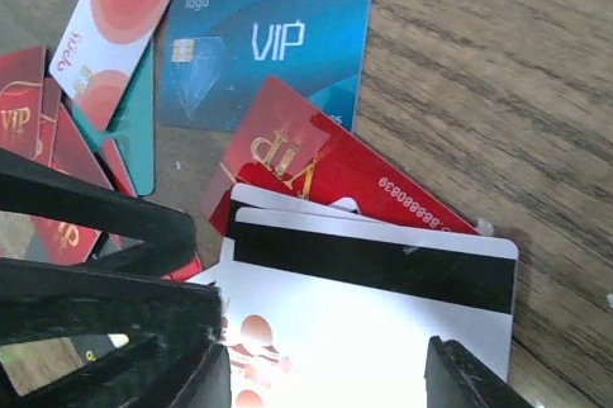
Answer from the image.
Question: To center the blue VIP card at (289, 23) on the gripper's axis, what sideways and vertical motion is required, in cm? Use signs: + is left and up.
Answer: [1, 5]

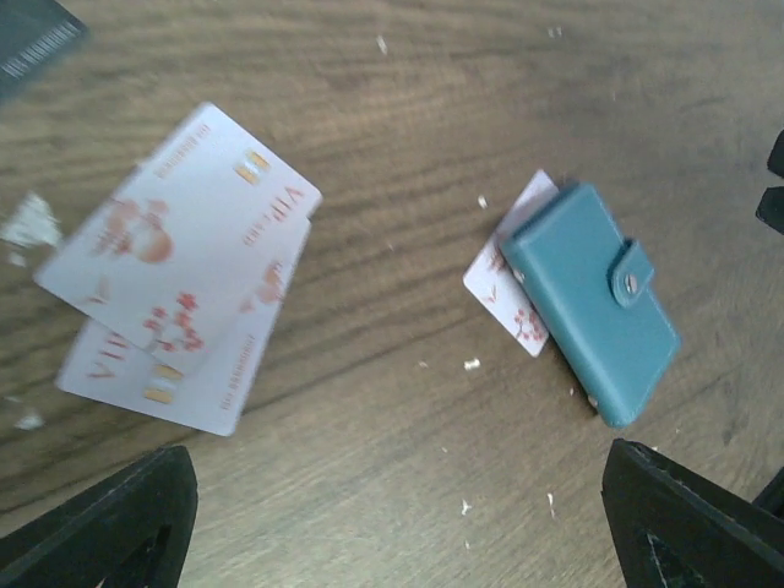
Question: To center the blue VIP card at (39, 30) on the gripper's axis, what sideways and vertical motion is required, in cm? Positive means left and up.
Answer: [12, 9]

